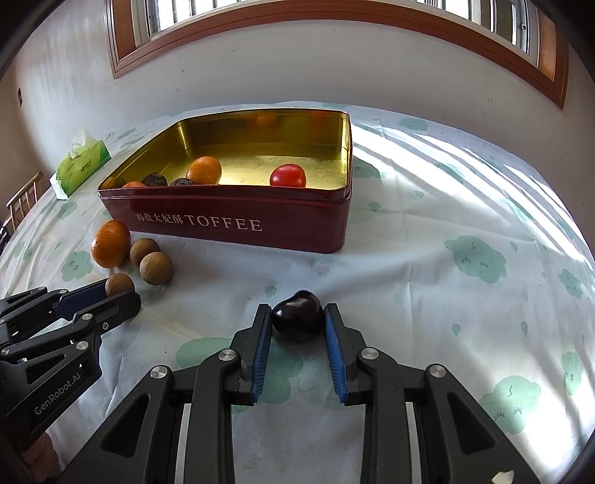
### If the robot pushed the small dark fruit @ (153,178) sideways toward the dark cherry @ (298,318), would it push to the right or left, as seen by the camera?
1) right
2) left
1

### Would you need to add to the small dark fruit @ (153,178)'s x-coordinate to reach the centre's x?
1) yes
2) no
1

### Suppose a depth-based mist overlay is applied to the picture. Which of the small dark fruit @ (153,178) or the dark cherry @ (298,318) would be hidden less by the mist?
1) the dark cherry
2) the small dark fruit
1

